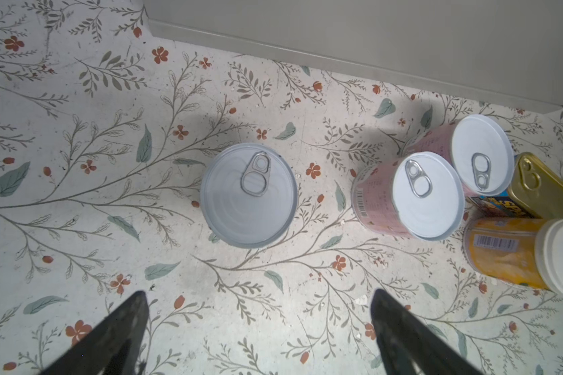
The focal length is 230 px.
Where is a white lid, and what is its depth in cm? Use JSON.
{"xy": [480, 135], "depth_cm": 22.1}
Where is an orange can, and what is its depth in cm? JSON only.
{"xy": [524, 251], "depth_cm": 21.7}
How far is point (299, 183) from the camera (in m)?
0.244
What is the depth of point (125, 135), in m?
0.218
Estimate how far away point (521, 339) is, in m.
0.271
